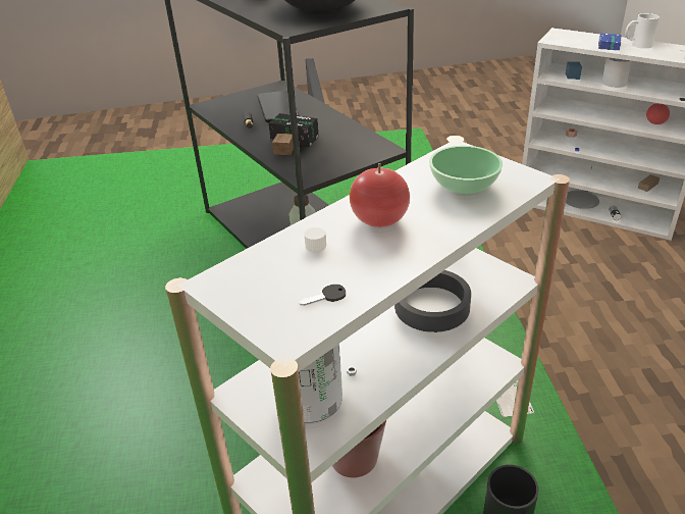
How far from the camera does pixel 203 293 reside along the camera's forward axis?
1.997ft

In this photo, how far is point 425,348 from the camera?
74.9 centimetres

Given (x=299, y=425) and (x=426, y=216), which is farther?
(x=426, y=216)

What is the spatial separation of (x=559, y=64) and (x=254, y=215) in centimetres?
155.6

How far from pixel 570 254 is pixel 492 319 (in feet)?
5.841

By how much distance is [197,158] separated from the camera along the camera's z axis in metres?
1.519

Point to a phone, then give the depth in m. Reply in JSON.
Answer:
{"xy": [274, 104], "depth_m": 1.417}

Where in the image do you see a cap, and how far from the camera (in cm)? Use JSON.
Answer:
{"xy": [315, 240], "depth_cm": 64.5}

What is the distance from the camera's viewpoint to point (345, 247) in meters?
0.658

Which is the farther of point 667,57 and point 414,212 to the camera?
point 667,57

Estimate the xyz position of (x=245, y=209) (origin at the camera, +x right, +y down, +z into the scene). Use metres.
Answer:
(-0.232, -0.113, 1.589)

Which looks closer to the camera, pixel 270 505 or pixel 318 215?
pixel 318 215

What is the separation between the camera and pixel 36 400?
1.141 meters

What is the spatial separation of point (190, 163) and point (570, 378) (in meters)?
1.257

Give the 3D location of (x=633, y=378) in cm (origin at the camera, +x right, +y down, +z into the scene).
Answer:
(86.4, 36.2, 191.5)

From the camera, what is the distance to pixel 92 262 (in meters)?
1.459

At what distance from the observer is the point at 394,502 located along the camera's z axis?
927 mm

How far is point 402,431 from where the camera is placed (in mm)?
840

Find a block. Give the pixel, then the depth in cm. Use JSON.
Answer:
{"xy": [282, 144], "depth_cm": 123.1}

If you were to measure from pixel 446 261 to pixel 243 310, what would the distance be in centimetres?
20.2
